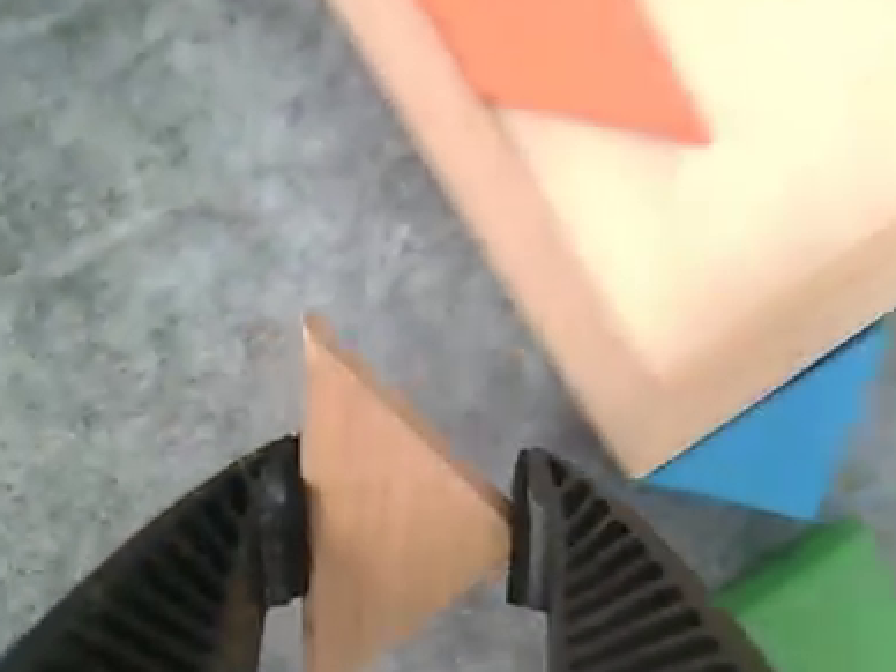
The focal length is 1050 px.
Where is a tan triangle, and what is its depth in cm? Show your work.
Location: (409, 529)
Opposite edges: (311, 513), (505, 511)
Size in pixels = sqrt((505 - 311)^2 + (513 - 511)^2) = 194 px
Physical size ≈ 2.3 cm
Depth = focal length * physical size / size in pixels = 1050 * 2.3 / 194 = 12.4 cm
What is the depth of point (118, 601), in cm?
9.5
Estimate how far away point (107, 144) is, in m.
0.139
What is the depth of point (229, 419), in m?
0.151
